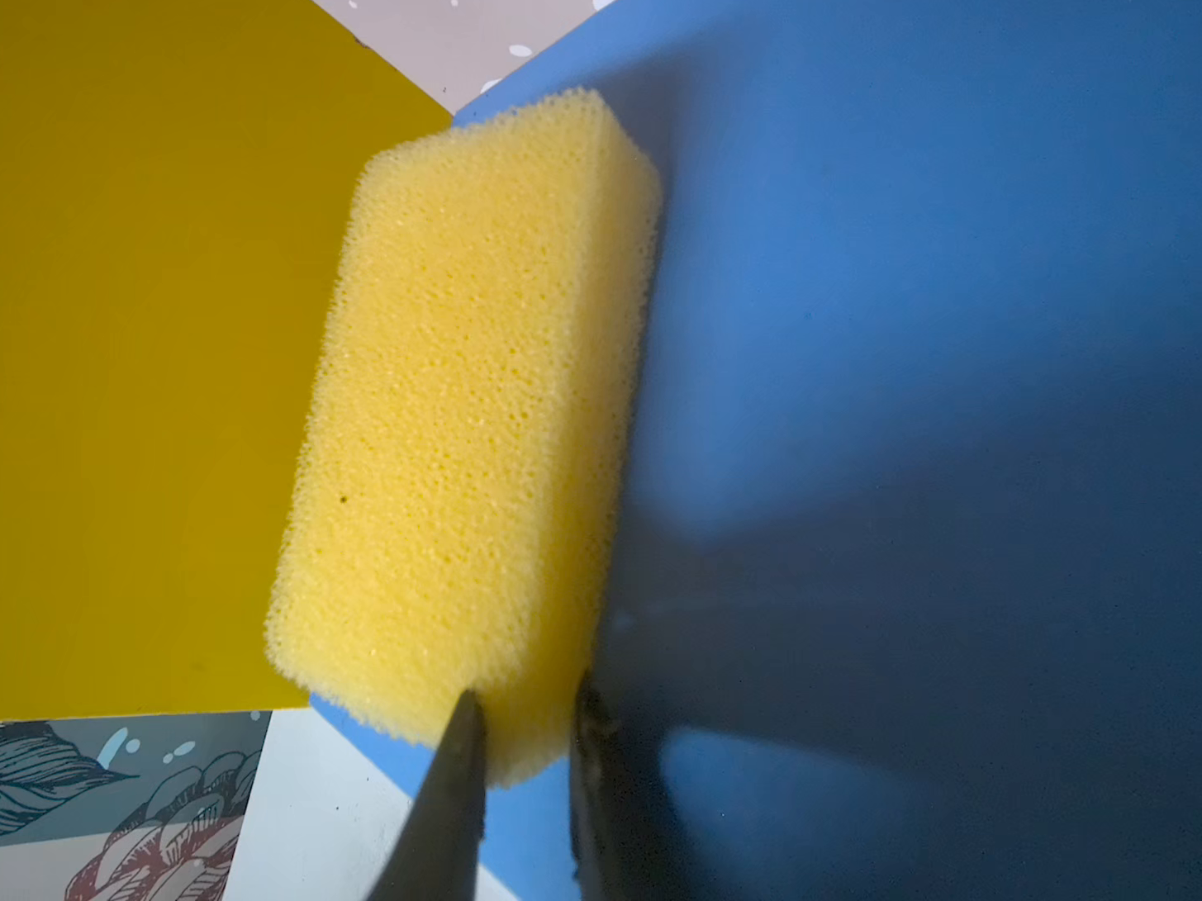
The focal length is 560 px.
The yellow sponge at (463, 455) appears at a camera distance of 10.2 centimeters.
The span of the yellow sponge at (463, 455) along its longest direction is 11.3 centimeters.
